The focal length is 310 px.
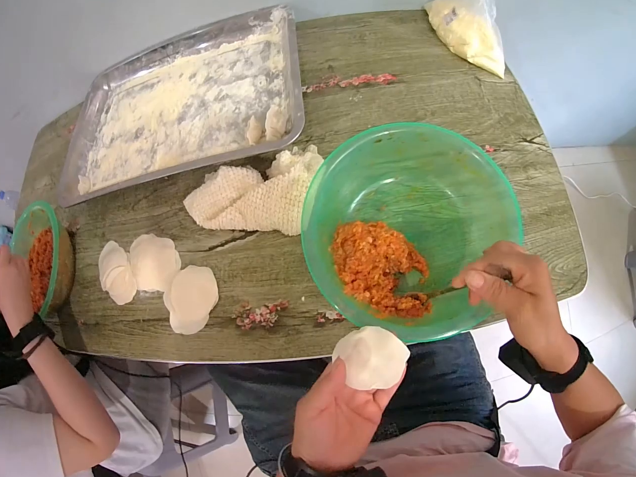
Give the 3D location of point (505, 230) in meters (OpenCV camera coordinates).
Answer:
(0.206, -0.006, 0.293)

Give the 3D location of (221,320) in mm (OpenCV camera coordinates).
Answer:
(-126, 107, 374)

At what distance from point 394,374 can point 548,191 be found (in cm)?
34.4

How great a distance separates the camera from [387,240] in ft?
1.09

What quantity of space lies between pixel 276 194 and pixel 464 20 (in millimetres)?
437

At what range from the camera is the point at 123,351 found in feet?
1.23

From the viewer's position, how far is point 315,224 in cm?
31.5

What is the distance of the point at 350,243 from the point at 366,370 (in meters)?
0.14

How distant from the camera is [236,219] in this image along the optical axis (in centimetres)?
38.2

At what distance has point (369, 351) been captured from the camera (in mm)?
263

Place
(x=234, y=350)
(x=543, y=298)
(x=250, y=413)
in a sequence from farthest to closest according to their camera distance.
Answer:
(x=250, y=413)
(x=234, y=350)
(x=543, y=298)

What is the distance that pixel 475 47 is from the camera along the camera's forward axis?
0.40 meters

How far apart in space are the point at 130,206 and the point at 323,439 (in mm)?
440

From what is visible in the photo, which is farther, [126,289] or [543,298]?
[126,289]

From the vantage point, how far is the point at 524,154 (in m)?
0.37

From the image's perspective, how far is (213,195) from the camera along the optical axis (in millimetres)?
380

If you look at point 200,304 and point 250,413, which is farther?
point 250,413

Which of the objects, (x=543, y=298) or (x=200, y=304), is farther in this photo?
(x=200, y=304)

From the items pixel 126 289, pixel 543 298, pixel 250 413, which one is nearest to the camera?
pixel 543 298

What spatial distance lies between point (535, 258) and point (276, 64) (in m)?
0.48

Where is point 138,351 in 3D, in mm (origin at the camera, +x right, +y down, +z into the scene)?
(-262, 167, 371)

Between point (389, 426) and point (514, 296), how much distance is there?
267mm

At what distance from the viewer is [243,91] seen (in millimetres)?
462
